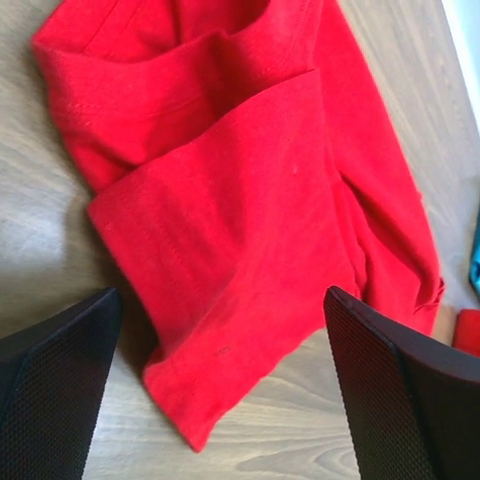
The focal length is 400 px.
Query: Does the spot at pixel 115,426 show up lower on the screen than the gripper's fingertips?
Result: yes
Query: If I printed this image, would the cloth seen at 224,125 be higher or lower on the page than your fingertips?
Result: higher
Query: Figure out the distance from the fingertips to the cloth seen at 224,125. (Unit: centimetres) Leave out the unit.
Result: 6.7
